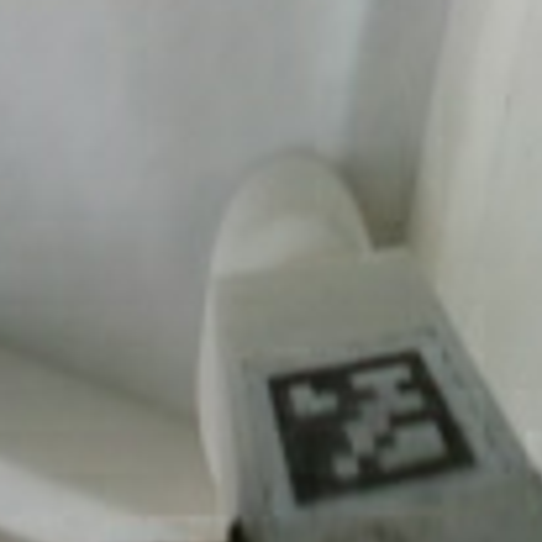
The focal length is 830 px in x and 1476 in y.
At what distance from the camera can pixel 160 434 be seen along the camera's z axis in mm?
157

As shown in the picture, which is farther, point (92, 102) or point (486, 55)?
point (92, 102)

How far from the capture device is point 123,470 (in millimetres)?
146

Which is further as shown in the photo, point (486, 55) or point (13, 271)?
point (13, 271)

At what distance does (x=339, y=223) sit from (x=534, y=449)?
0.04 m

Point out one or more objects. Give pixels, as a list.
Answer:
- leg (392, 434)

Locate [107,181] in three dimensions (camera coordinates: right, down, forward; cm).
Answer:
(-2.9, -0.9, 15.5)

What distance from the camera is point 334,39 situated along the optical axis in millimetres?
151

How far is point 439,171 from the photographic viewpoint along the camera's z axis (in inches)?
5.52

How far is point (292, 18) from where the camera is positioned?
0.494ft

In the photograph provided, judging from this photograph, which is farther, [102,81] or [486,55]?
[102,81]

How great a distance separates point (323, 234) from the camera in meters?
0.13

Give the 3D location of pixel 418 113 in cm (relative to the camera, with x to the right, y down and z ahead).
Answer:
(2.8, -1.7, 15.3)

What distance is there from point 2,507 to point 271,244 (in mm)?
48

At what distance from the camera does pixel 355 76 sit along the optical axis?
0.15 metres

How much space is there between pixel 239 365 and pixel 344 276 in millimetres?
18

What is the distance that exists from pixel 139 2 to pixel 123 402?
4.2 centimetres

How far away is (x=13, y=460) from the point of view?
13.9 centimetres
